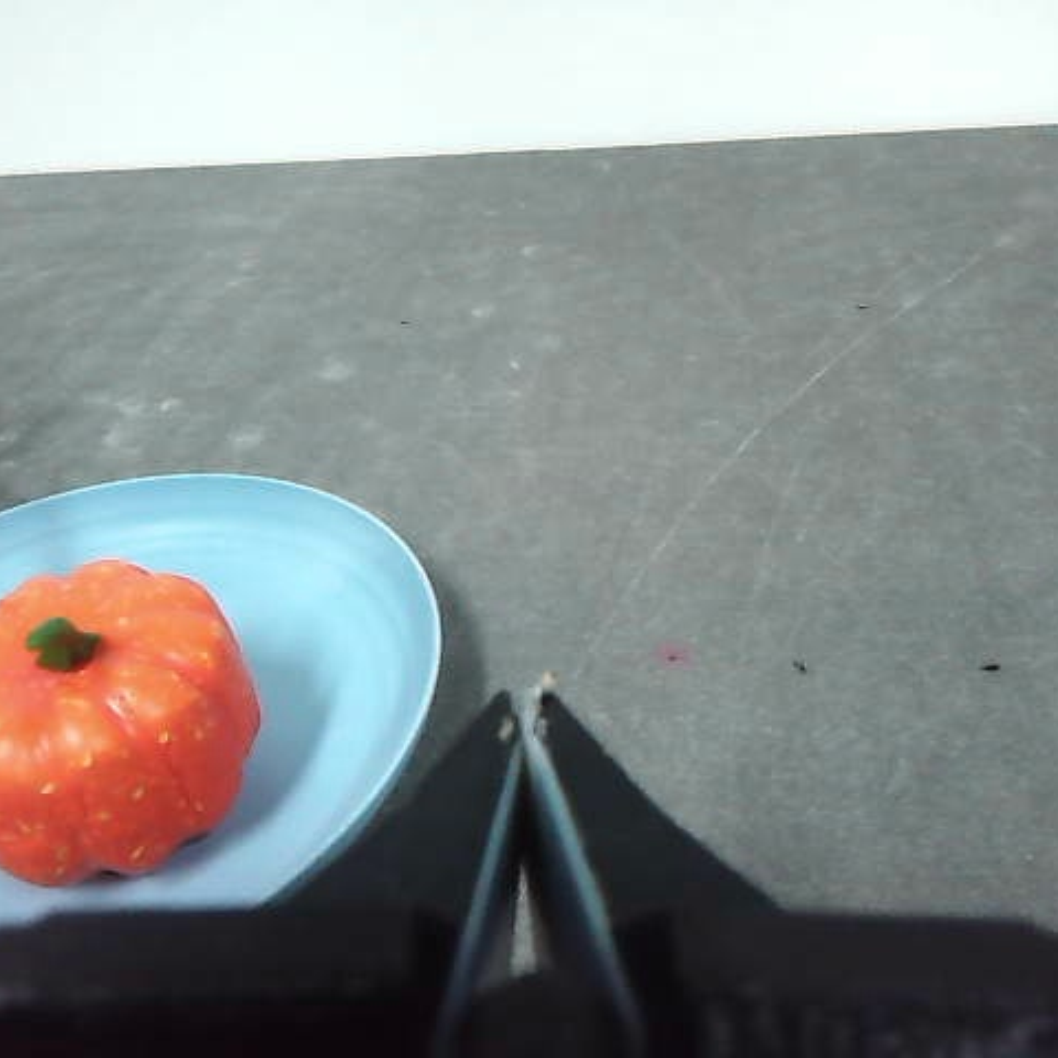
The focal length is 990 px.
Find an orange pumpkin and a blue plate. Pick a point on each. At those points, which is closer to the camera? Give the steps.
Orange pumpkin: at (82, 717), depth: about 22.0 cm
Blue plate: at (322, 594), depth: about 32.6 cm
Comparison: 22.0 < 32.6
Closer: orange pumpkin
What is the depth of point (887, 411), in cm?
39.6
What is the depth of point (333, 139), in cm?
74.3
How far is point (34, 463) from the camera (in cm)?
41.7
